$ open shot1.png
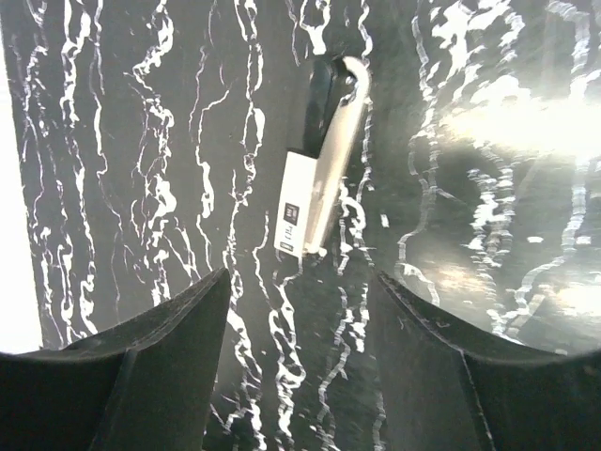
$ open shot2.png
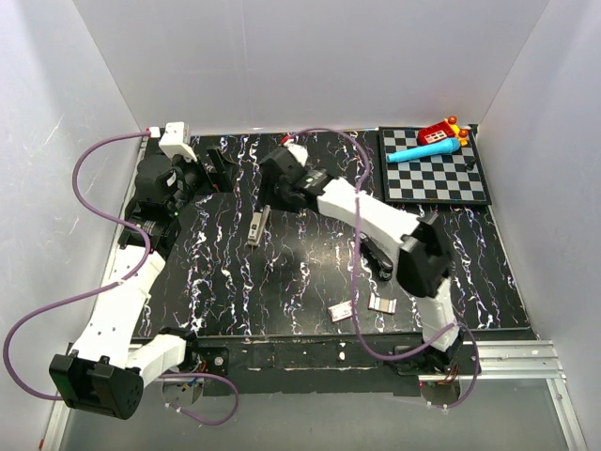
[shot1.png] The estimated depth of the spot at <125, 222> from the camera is 15.8 inches.
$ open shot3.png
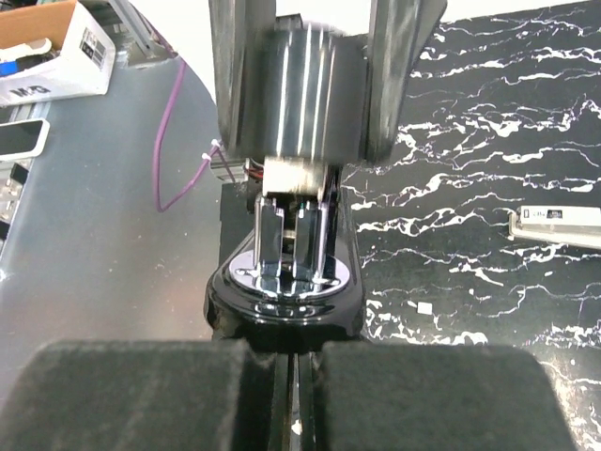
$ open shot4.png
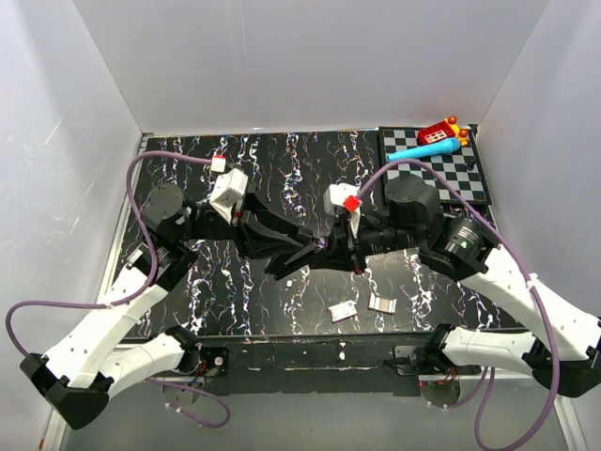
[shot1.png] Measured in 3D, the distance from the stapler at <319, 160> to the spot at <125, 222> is 10.0 inches.
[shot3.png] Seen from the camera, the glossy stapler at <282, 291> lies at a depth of 3.2 inches.
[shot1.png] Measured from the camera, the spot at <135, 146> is 14.8 inches away.
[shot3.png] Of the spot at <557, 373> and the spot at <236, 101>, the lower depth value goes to the spot at <236, 101>.
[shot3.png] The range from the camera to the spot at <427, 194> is 20.3 inches.
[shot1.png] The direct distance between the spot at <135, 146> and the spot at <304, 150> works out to 8.5 inches.
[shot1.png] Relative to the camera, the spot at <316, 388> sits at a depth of 13.5 inches.
